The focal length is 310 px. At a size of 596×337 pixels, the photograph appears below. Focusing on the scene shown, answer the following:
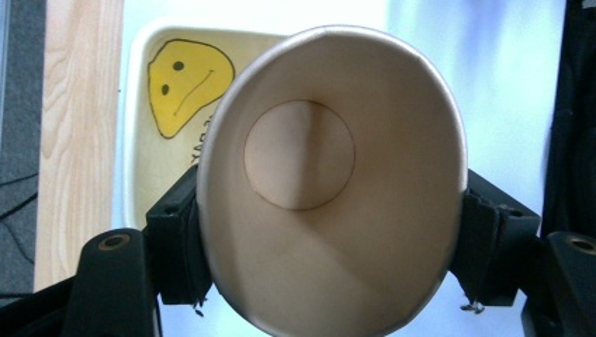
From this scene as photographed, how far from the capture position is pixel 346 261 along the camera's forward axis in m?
0.099

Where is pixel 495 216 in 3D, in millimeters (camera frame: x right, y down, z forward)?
(43, 11, 67)

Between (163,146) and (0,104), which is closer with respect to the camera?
(163,146)

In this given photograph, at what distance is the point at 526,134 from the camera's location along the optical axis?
0.355 m

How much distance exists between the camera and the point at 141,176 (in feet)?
0.681

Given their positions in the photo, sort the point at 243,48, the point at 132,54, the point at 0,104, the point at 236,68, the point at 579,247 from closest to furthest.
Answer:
the point at 579,247, the point at 132,54, the point at 243,48, the point at 236,68, the point at 0,104

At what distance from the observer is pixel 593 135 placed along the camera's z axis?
31.5cm

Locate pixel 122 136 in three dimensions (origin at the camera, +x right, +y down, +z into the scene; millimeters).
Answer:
(-111, -20, 193)

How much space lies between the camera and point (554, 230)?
350mm

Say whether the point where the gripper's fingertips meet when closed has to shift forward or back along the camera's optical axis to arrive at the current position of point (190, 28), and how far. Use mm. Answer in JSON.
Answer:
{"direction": "forward", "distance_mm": 82}

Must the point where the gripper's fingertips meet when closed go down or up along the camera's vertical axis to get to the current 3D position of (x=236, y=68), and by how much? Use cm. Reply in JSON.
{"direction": "up", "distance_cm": 8.7}

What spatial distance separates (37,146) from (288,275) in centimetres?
114.4

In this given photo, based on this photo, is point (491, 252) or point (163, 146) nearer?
point (491, 252)

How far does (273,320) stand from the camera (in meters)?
0.076

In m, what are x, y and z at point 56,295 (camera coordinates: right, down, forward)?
(-0.046, 0.024, 0.058)

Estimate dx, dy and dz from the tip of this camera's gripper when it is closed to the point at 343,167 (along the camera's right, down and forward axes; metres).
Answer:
(0.011, -0.008, 0.026)

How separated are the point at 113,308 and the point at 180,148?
235 millimetres

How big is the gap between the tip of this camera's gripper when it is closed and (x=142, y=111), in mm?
150

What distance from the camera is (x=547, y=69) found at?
353 mm

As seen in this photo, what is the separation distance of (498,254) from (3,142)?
1266 mm

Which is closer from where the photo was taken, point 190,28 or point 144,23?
point 190,28

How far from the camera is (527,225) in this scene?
6.6 cm

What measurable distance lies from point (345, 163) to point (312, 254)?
1.87 inches

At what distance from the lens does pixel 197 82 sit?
241 mm

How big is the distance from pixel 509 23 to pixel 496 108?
0.327 ft

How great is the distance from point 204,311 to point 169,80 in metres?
0.261

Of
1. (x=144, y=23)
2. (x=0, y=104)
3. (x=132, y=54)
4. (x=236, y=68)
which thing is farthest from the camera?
(x=0, y=104)
